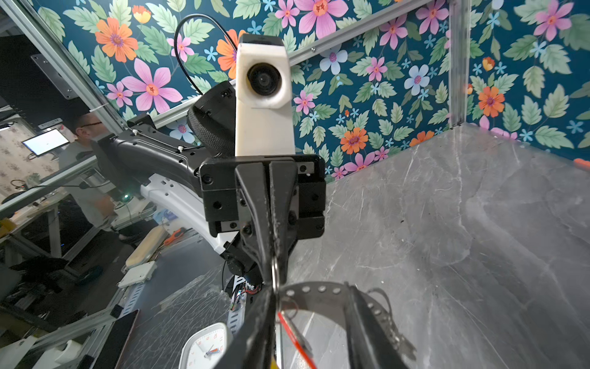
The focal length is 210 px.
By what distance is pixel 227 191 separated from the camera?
161mm

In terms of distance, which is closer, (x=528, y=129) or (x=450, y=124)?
(x=528, y=129)

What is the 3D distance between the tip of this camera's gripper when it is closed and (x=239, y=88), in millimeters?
118

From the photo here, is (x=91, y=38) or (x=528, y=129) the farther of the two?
(x=528, y=129)

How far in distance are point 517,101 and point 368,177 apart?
42.9cm

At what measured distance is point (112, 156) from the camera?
0.326 m

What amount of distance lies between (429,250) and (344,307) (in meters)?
0.421

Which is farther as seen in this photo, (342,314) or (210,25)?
(210,25)

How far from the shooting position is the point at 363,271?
17.48 inches

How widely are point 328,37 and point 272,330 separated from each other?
653 mm

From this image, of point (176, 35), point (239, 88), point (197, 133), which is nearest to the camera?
point (239, 88)

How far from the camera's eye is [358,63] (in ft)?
2.104

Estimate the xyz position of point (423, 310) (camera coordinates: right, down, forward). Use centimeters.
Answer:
(19.4, 21.2, 35.4)

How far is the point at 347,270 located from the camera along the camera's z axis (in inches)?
18.06

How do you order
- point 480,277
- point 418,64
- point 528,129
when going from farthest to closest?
point 418,64
point 528,129
point 480,277

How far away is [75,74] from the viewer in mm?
509

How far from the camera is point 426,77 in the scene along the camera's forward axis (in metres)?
0.696

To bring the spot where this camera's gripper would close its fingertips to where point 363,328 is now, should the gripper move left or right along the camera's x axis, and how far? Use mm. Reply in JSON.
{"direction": "right", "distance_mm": 19}

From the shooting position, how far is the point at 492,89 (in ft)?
2.006

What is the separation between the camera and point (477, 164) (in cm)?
55.6

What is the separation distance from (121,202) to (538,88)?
1675 millimetres

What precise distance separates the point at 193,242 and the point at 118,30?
608 mm

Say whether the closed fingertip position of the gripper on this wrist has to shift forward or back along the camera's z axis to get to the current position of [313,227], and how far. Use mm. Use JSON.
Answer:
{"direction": "forward", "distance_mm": 92}

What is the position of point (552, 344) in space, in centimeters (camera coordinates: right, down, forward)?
(32.1, 20.8, 27.3)

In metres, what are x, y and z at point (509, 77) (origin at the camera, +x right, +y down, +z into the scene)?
(0.532, -0.252, 0.553)

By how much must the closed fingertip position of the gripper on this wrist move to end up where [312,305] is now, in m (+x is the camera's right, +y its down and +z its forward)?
(0.002, 0.004, 0.000)

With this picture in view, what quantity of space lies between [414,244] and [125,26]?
0.833 meters
